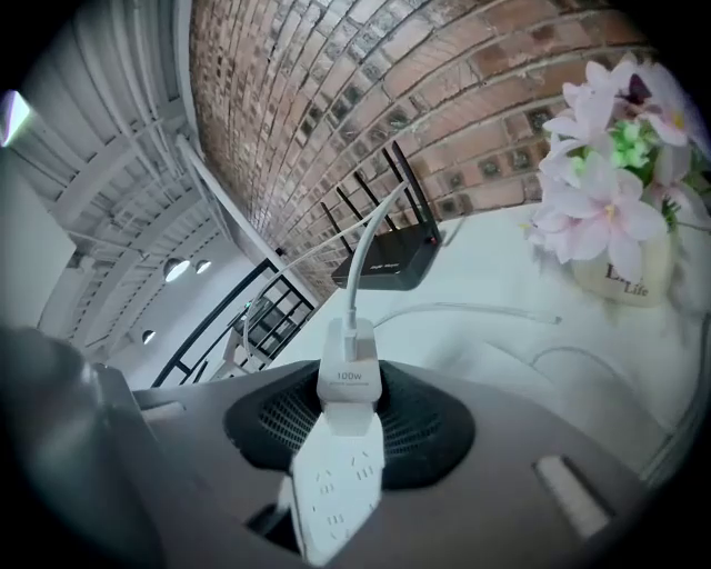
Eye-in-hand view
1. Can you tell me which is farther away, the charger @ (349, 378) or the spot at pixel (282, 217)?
The spot at pixel (282, 217).
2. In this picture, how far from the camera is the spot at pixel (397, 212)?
472 mm.
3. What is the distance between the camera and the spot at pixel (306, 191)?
669 mm.
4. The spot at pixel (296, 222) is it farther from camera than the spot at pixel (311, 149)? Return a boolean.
True
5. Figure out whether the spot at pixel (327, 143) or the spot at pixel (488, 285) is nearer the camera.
The spot at pixel (488, 285).
